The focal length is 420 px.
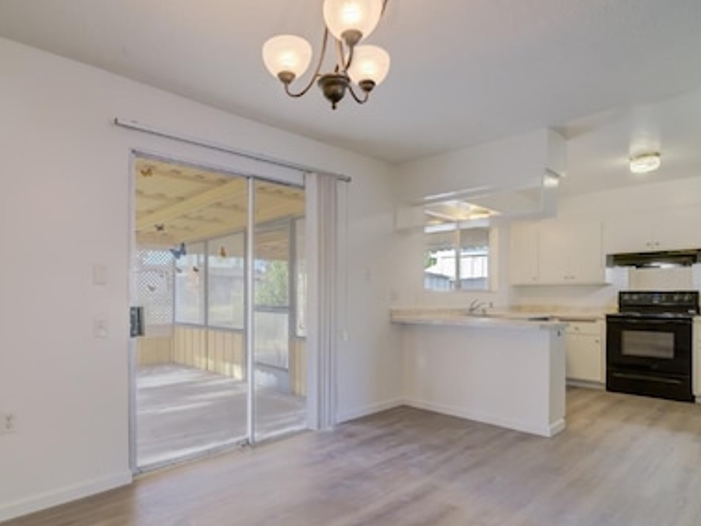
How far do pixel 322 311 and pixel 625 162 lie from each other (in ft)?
12.3

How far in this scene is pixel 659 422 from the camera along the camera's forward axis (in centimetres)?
450

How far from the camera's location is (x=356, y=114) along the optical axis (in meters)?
3.61

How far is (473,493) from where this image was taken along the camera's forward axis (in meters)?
2.72

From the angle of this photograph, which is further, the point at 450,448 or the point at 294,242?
the point at 294,242

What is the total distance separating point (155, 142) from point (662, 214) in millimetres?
6053

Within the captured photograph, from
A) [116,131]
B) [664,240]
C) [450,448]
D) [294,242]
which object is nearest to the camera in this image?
[116,131]

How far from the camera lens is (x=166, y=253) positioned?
3.57 metres

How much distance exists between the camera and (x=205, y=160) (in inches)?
129

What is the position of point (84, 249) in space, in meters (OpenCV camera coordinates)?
(-1.73, -0.08, 2.56)

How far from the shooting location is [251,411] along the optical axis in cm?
351

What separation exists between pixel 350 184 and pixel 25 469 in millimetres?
3610

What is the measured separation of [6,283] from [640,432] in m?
5.24

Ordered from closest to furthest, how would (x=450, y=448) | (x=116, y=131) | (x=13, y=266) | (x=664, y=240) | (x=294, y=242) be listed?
(x=13, y=266) → (x=116, y=131) → (x=450, y=448) → (x=294, y=242) → (x=664, y=240)

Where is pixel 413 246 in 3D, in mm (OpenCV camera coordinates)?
(706, -161, 5312)

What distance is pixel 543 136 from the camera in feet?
13.2

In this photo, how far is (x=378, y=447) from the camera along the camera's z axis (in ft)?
11.5

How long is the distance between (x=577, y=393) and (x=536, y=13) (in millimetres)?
4929

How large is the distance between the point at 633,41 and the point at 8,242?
3.73 m

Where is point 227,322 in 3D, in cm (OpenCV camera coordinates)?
(-152, 74, 493)

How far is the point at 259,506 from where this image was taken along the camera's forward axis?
239 cm

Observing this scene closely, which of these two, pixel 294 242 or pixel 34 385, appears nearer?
pixel 34 385

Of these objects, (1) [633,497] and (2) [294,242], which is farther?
(2) [294,242]
